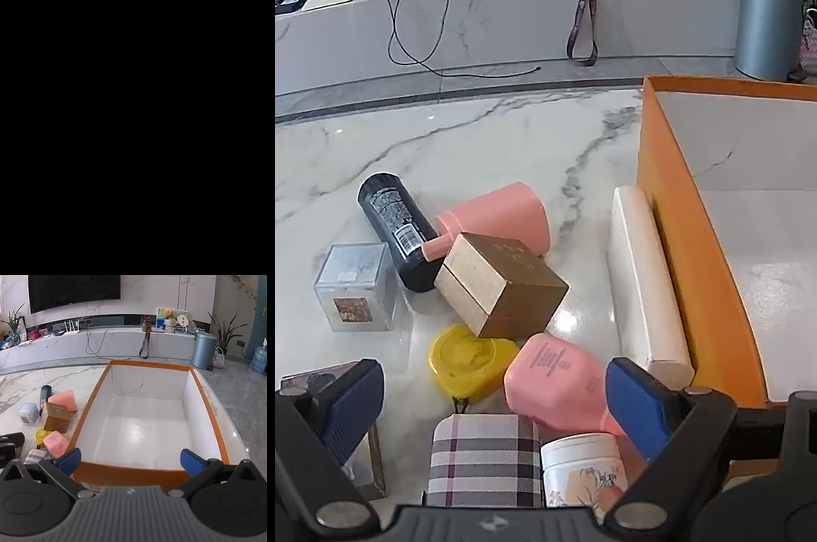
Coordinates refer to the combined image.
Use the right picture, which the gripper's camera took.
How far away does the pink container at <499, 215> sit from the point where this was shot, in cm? 35.6 centimetres
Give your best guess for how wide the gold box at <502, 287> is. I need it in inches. 3.1 inches
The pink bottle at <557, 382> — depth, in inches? 10.3 inches
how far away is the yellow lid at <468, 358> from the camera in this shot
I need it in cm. 30.5 centimetres
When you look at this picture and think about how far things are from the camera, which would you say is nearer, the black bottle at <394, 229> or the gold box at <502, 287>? the gold box
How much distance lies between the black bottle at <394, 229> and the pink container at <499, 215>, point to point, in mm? 88 millimetres
